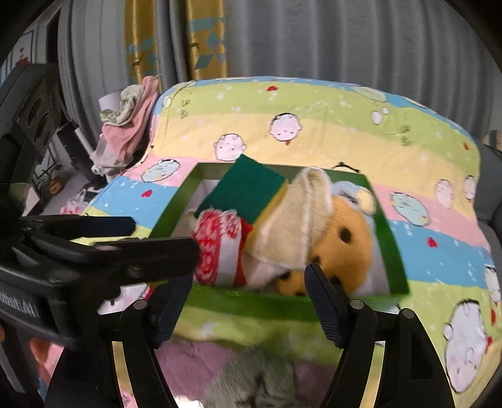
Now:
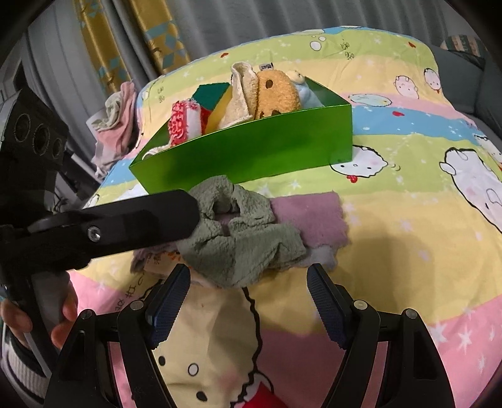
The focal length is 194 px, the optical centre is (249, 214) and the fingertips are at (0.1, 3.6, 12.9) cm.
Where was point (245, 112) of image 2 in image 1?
[302, 259]
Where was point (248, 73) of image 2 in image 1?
[323, 196]
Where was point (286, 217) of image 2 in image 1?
[303, 382]
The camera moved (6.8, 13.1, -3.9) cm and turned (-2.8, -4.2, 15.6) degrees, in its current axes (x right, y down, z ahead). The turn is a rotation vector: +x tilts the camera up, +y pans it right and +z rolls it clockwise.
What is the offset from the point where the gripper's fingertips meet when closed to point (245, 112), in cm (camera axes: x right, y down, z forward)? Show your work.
Match in image 1: (302, 259)
Lens distortion: too large to triangulate
Depth ≈ 19.6 cm
Right of the camera ≈ -0.4 cm
Down from the camera ≈ -11.5 cm
From the fingertips = (right, down, depth) - fingertips = (-0.4, -11.5, 19.6) - (0.1, 3.6, 12.9) = (-0.5, -15.1, 6.7) cm
Between the fingers? no
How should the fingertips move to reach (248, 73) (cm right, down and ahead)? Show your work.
Match in image 1: (323, 196)
Lens distortion: too large to triangulate
Depth ≈ 18.9 cm
Right of the camera ≈ -0.1 cm
Down from the camera ≈ -17.1 cm
From the fingertips = (right, down, depth) - fingertips = (-0.1, -17.1, 18.9) - (0.1, 3.6, 12.9) = (-0.2, -20.7, 6.0) cm
Between the fingers? no
